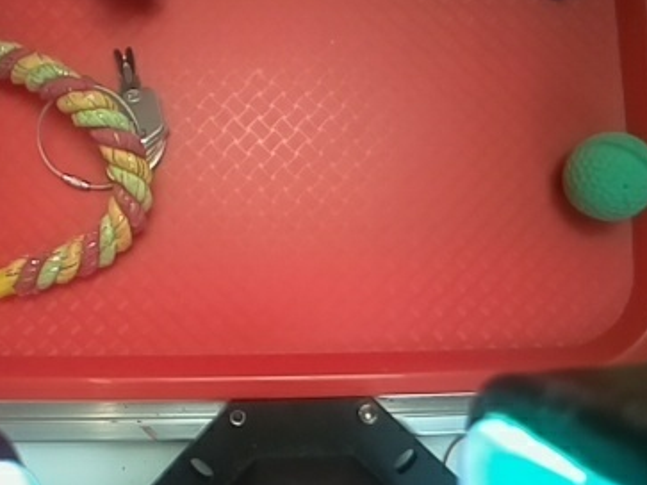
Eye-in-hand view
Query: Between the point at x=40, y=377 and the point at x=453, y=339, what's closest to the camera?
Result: The point at x=40, y=377.
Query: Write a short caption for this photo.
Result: Rope, keys and ball on a red tray
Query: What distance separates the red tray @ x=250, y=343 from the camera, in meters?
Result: Roughly 0.289 meters from the viewpoint.
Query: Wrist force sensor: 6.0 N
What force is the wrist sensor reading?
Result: The wrist force sensor reads 6.0 N.
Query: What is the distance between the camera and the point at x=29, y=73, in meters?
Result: The point at x=29, y=73 sits about 0.253 meters away.
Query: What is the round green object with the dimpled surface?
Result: A ball
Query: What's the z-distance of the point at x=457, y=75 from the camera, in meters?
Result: 0.313 meters.
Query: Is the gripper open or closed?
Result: Open
